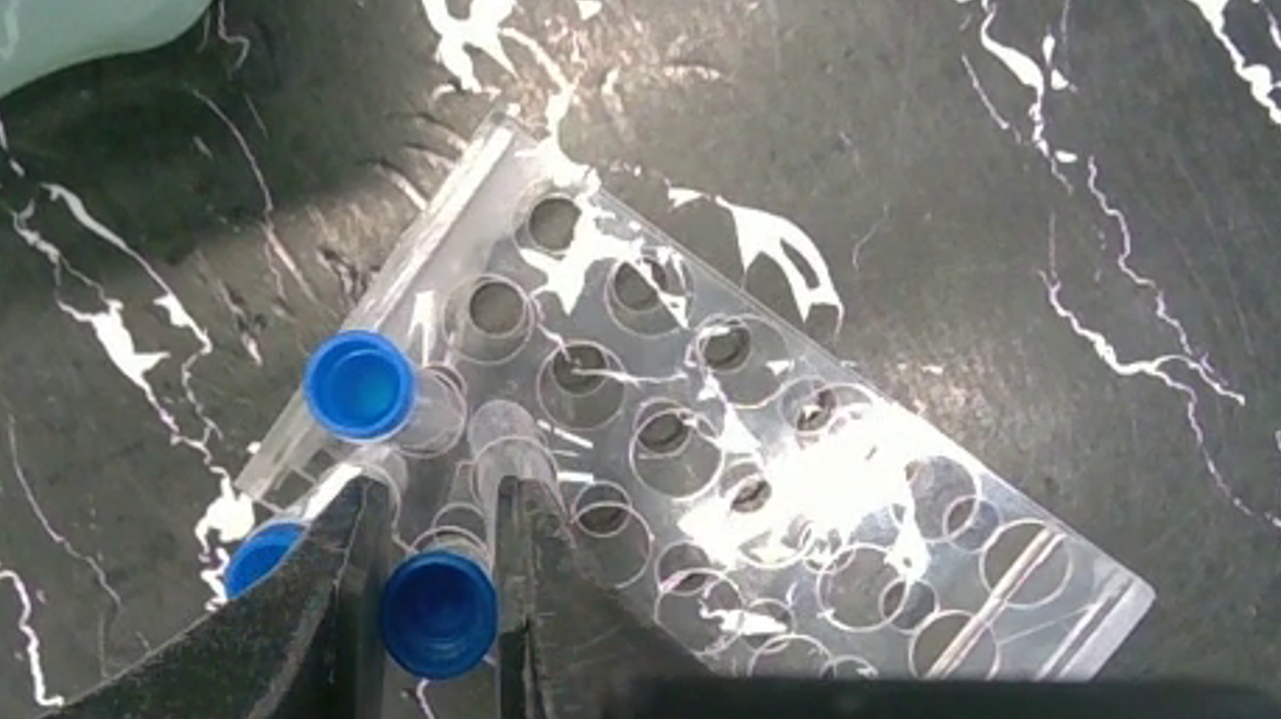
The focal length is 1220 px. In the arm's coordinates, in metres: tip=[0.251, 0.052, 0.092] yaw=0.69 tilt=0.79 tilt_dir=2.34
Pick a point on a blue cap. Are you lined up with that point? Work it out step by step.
Blue cap: pixel (440, 591)
Where the gripper would land if lowered straight down: (494, 421)
Gap right in the picture ≈ 0.001 m
Gap up in the picture ≈ -0.008 m
Picture right, in the arm's axes = (cos(yaw), sin(yaw)) = (cos(0.69), sin(0.69)) = (0.771, 0.637)
Picture up, in the arm's axes = (-sin(yaw), cos(yaw)) = (-0.637, 0.771)
Move = gap right × picture right + gap up × picture up = 0.001 × (0.771, 0.637) + (-0.008) × (-0.637, 0.771) = (0.006, -0.006) m
New position = tip + move = (0.251, 0.052) + (0.006, -0.006) = (0.257, 0.046) m
Length of the move = √(0.006² + (-0.006)²) = 0.008 m
Lined up (within 0.02 m)? 0.008 < 0.02, so yes
